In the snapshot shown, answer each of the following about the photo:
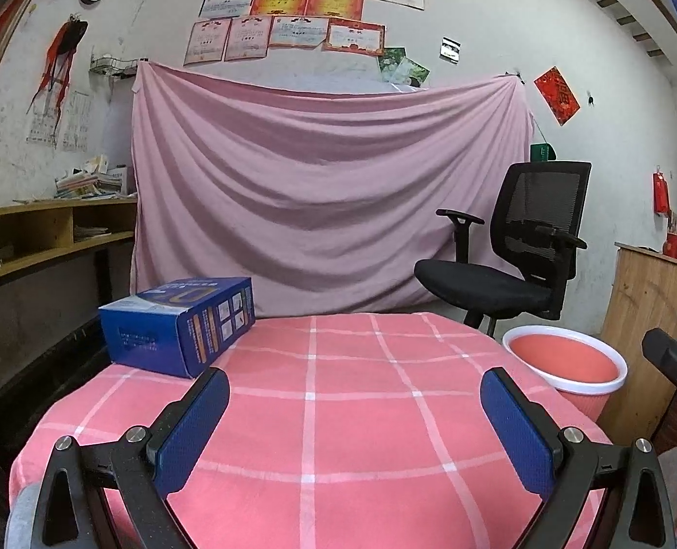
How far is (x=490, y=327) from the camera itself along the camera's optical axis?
98.9 cm

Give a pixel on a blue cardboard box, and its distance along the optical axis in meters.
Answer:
[179, 325], 0.263 meters

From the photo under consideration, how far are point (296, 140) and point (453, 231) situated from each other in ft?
2.485

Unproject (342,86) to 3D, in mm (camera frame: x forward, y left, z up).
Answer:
(1117, -11, 820)

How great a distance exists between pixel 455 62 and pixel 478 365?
4.837ft

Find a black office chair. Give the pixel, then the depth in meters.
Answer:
(511, 258), 1.102 meters

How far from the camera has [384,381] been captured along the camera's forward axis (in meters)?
0.305

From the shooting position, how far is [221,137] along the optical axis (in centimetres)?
105.2

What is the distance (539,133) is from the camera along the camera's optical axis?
117.3 centimetres

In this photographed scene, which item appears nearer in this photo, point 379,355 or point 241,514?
point 241,514

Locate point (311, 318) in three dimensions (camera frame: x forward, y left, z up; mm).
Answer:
(513, 47, -75)

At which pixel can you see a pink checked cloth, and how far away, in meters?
[350, 423], 0.237 meters

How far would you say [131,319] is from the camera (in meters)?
0.269

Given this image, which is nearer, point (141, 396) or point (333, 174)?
point (141, 396)

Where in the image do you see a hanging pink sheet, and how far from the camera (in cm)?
(325,190), 115.6 cm

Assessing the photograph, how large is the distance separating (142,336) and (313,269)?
0.937 metres

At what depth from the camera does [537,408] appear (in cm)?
7.0

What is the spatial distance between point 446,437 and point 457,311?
4.149 ft

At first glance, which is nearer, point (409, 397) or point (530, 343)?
point (409, 397)

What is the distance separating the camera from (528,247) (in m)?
0.998

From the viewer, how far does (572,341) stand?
50.3 cm
